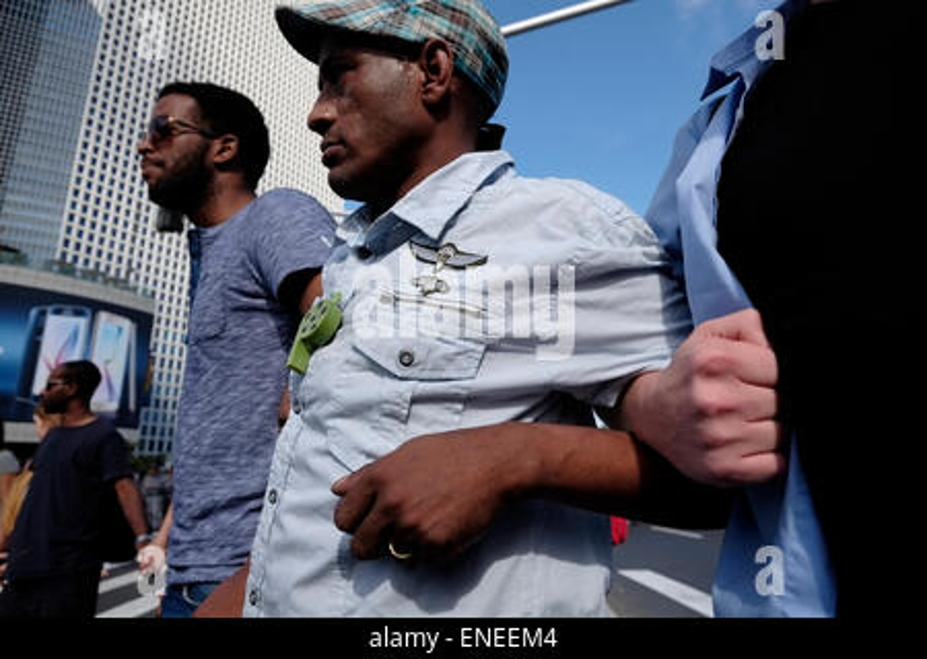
**Question:** Tell me if the black sunglasses at <172, 128> is nearer to the camera than 60 cm. Return JSON.
**Answer:** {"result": false}

**Question:** Tell me if the light blue button-up shirt at <460, 377> is nearer to the camera than 140 cm. Return JSON.
**Answer:** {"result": true}

**Question:** Tell me if the man with sunglasses at <225, 326> is nearer to the camera than 50 cm. Return JSON.
**Answer:** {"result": false}

**Question:** Tell me if the spot at pixel <895, 404> is nearer to the camera than 19 cm. Return JSON.
**Answer:** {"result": false}

**Question:** Tell me if the spot at pixel <744, 429> is nearer to the camera than 81 cm. Return JSON.
**Answer:** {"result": true}

**Question:** Tell me if the spot at pixel <579, 322> is nearer to the camera than 100 cm. Return JSON.
**Answer:** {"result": true}

**Question:** Guess how far the spot at pixel <454, 134> is from the lens. (Unit: cm) Return JSON.
**Answer:** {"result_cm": 85.4}

